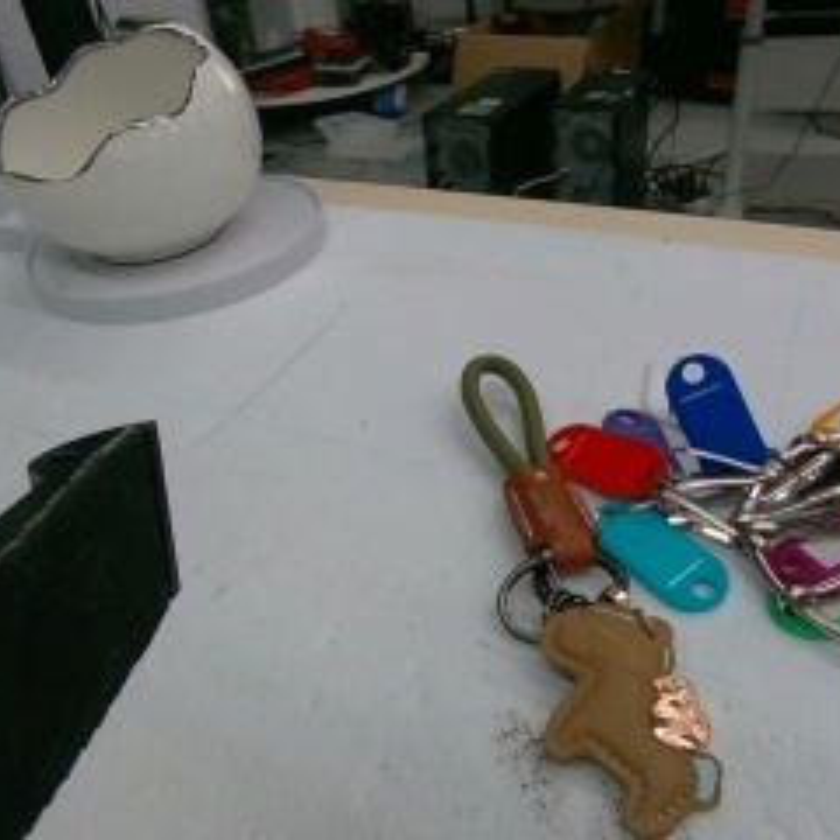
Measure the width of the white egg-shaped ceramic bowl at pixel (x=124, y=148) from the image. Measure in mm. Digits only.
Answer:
128
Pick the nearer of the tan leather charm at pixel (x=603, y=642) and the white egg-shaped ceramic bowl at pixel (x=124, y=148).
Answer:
tan leather charm
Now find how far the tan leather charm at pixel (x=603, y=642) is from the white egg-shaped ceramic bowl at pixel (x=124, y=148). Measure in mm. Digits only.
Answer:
299
